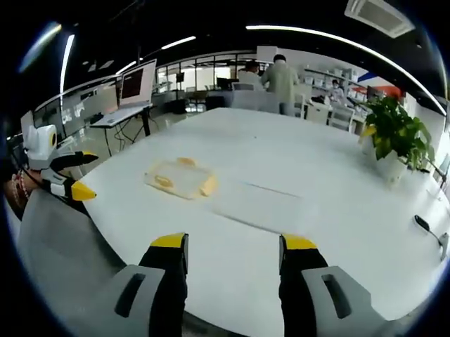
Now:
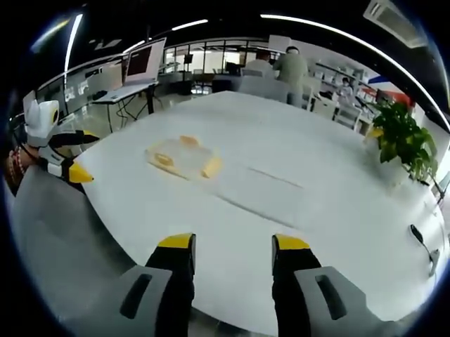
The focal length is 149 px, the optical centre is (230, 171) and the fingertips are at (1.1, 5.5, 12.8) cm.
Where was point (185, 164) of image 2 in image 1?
[184, 185]
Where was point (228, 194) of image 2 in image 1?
[227, 210]
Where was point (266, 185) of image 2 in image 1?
[263, 199]
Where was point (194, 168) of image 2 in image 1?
[193, 188]
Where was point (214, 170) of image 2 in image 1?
[212, 188]
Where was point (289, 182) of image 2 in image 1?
[286, 193]
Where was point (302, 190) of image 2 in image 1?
[300, 200]
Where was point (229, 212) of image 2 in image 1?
[229, 227]
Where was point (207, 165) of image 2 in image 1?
[205, 184]
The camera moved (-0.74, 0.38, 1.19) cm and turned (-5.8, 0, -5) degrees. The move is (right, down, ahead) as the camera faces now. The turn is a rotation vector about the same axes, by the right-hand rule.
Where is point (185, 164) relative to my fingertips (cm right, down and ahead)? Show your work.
Same point in image 1: (184, 185)
Lens distortion: small
Without the rotation = (184, 185) rotated by (5.8, 0, 5) degrees = (184, 166)
Shift in y = 166 - 164 = 2 px, too small to triangulate
Depth by eye ≈ 33.2 cm
Right of the camera ≈ -10.4 cm
Down from the camera ≈ -1.5 cm
Offset = (right, down, depth) - fingertips = (-10.4, -1.5, 33.2) - (1.1, 5.5, 12.8) = (-11.5, -7.0, 20.4) cm
Between the fingers? no
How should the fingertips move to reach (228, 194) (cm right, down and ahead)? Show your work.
Same point in image 1: (227, 210)
Lens distortion: small
Without the rotation = (227, 210) rotated by (5.8, 0, 5) degrees = (224, 194)
Shift in x = 224 - 228 = -4 px, too small to triangulate
Depth by eye ≈ 27.9 cm
Right of the camera = (x - centre x) * depth / focal length = (228 - 230) * 27.9 / 149 = -0.4 cm
Down from the camera = (y - centre y) * depth / focal length = (194 - 171) * 27.9 / 149 = 4.3 cm
Offset = (right, down, depth) - fingertips = (-0.4, 4.3, 27.9) - (1.1, 5.5, 12.8) = (-1.5, -1.2, 15.1) cm
Between the fingers? no
